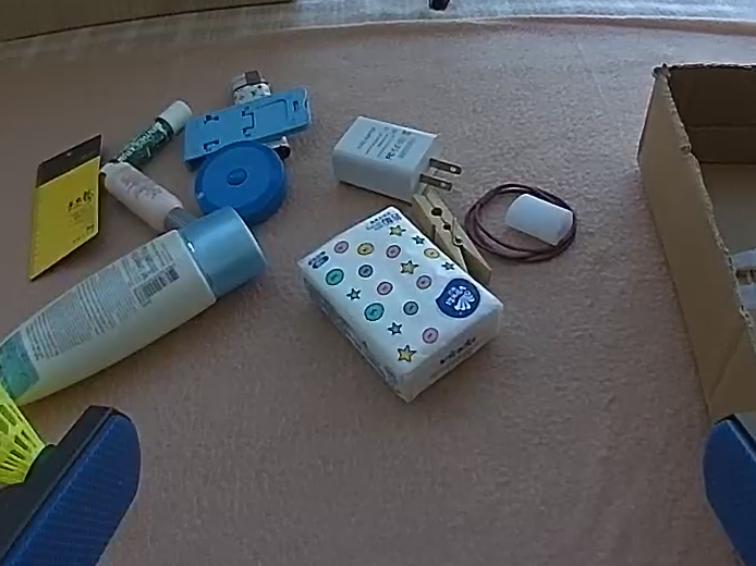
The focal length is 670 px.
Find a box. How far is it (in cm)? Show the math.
Location: (388, 287)
Opposite edges: (350, 340), (445, 256)
Span in the image = sqrt((445 - 350)^2 + (340 - 256)^2) = 127 px
True span: about 5.5 cm
Depth = focal length * true span / span in the image = 670 * 5.5 / 127 = 29.0 cm
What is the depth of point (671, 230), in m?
0.304
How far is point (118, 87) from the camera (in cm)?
43.9
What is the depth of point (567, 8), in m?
0.486
